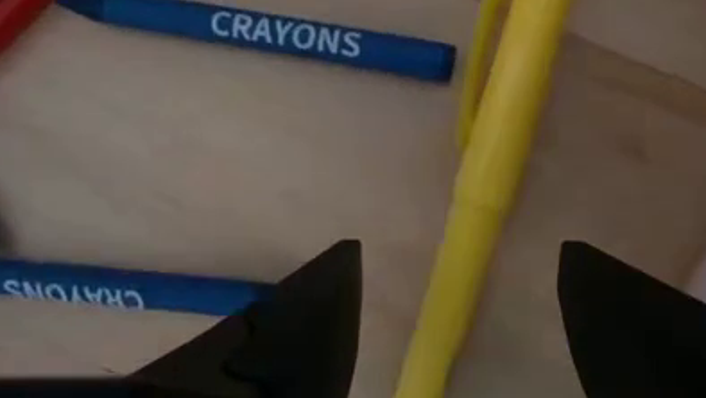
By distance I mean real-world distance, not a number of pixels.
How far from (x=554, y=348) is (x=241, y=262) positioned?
0.070 metres

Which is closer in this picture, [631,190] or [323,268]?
[323,268]

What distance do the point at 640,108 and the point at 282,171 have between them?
0.255 ft

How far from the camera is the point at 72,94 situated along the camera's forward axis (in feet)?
0.459

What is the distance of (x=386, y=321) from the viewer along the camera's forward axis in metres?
0.127

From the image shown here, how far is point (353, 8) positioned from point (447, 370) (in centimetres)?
8.0

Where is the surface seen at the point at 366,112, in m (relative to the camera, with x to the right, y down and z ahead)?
(0.003, -0.019, 0.126)

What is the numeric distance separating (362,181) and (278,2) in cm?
4.4

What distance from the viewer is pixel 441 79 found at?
12.0 centimetres

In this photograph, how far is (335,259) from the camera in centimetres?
9.6

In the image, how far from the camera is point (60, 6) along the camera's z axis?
0.139 meters

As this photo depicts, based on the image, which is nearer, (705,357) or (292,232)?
(705,357)

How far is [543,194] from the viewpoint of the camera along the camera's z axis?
0.119m

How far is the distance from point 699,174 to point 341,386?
3.27 inches

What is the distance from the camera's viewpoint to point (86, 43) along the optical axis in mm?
139

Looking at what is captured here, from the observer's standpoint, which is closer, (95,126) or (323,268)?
(323,268)

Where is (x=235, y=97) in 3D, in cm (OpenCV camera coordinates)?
(-2.6, -2.3, 13.2)

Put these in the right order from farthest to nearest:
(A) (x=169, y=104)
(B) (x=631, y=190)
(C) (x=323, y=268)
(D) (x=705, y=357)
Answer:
(A) (x=169, y=104) → (B) (x=631, y=190) → (C) (x=323, y=268) → (D) (x=705, y=357)

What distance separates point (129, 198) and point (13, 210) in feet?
0.095

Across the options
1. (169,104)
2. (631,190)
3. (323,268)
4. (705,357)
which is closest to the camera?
(705,357)

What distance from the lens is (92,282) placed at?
0.440 feet

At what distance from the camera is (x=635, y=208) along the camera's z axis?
0.377 feet

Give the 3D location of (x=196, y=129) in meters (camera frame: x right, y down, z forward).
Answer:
(-0.035, -0.016, 0.134)
